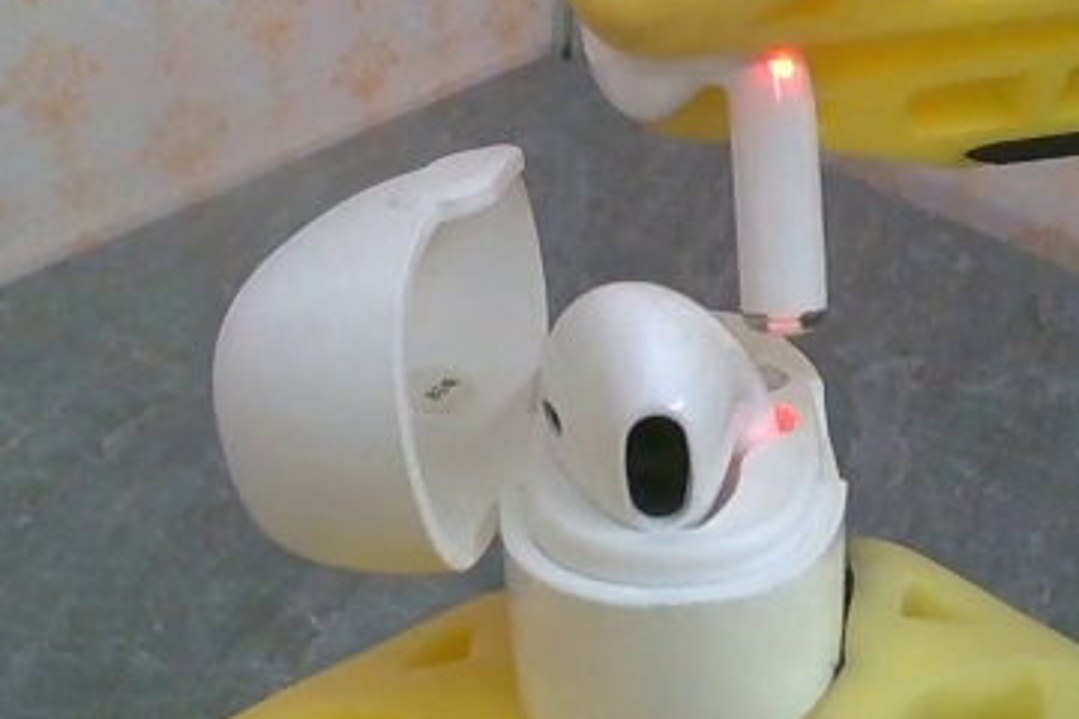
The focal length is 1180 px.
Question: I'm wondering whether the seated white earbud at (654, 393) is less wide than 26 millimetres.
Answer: yes

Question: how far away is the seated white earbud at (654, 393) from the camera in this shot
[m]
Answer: I'd estimate 0.06 metres.

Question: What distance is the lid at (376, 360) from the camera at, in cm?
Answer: Approximately 6 centimetres.

